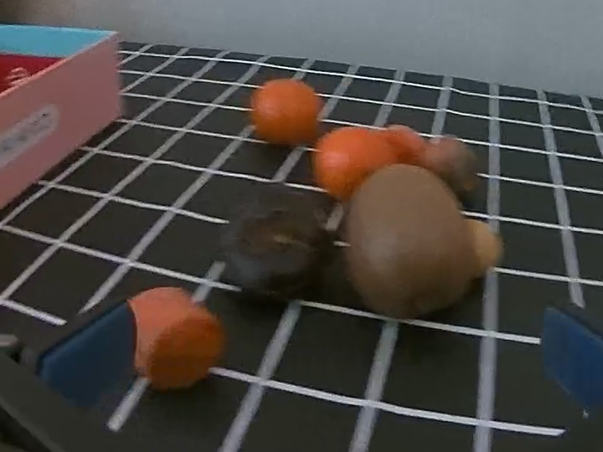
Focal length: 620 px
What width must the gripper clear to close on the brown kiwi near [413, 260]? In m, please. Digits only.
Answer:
0.047
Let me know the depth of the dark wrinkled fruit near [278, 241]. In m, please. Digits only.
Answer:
0.238
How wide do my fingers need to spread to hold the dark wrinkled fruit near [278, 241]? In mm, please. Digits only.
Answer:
41
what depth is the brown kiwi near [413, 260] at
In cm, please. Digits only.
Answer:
21.5
